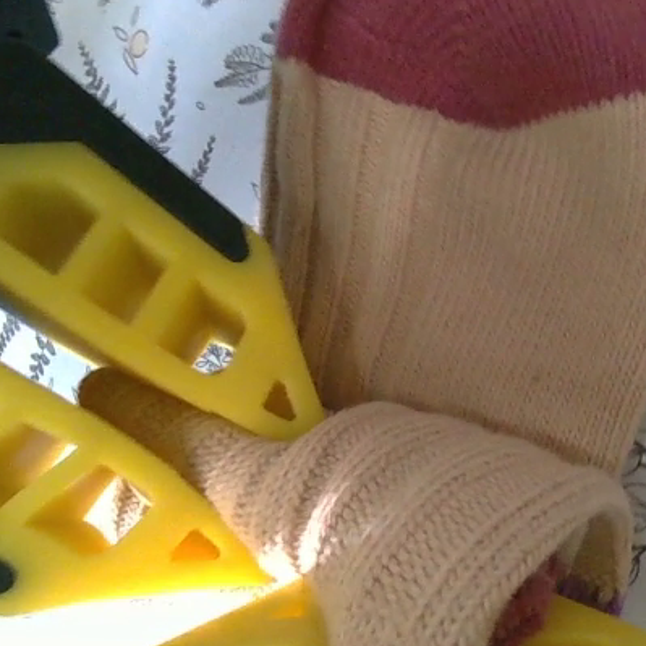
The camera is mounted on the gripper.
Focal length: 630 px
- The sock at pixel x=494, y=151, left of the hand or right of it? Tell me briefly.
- Relative to the gripper, the sock at pixel x=494, y=151 is on the right.
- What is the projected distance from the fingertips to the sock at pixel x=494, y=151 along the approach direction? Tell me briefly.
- The approach-axis offset between the TCP and the sock at pixel x=494, y=151 is 4.3 cm.
